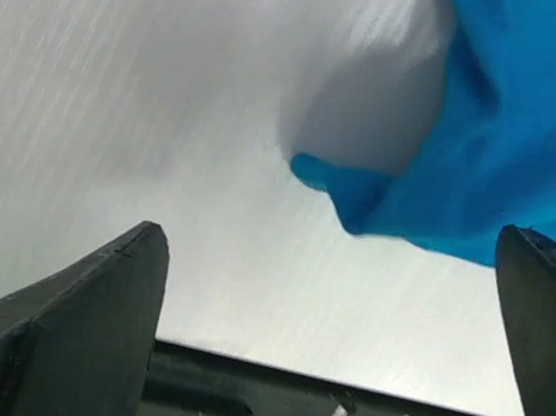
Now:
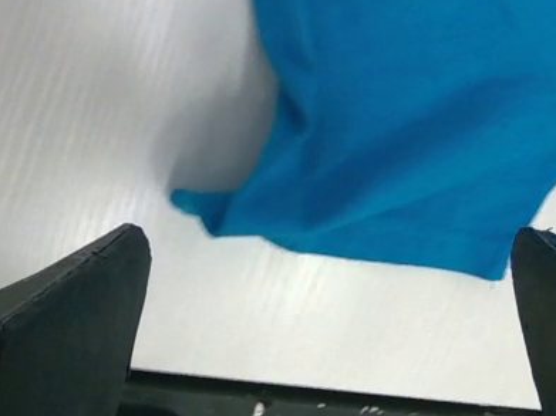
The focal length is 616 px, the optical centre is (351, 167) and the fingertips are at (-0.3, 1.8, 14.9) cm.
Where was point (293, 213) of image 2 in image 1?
[446, 212]
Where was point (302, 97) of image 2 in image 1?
[494, 65]
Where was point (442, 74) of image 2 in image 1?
out of view
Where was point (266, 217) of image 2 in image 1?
[415, 214]
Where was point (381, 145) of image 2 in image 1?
out of view
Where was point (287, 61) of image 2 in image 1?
[483, 14]
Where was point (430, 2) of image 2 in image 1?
out of view
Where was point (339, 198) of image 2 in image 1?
[500, 201]
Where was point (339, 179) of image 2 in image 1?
[503, 178]
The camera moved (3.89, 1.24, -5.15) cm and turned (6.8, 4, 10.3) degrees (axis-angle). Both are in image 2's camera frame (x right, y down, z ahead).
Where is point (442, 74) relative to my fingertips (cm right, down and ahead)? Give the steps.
Same point in image 1: out of view, so can't triangulate
Depth ≈ 25.3 cm
Right of the camera = (x − centre x) × depth ÷ focal length = (442 − 351) × 25.3 ÷ 616 = 3.7 cm
Down from the camera = (y − centre y) × depth ÷ focal length = (74 − 167) × 25.3 ÷ 616 = -3.8 cm
From the fingertips = (right, down, depth) − fingertips = (3.7, -3.8, 25.3) − (-0.3, 1.8, 14.9) = (4.0, -5.6, 10.4) cm
Is that point where the fingertips would close? no
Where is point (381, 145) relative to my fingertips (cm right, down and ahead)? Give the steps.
Same point in image 1: out of view, so can't triangulate
Depth ≈ 24.6 cm
Right of the camera = (x − centre x) × depth ÷ focal length = (381 − 351) × 24.6 ÷ 616 = 1.2 cm
Down from the camera = (y − centre y) × depth ÷ focal length = (145 − 167) × 24.6 ÷ 616 = -0.9 cm
From the fingertips = (right, down, depth) − fingertips = (1.2, -0.9, 24.6) − (-0.3, 1.8, 14.9) = (1.5, -2.7, 9.7) cm
Is that point where the fingertips would close? no
